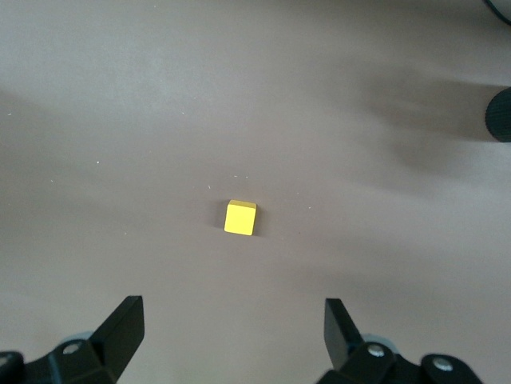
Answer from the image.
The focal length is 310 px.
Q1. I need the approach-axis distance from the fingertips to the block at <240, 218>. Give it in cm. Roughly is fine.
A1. 39 cm.

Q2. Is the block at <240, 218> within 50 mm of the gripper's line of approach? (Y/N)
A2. Y.

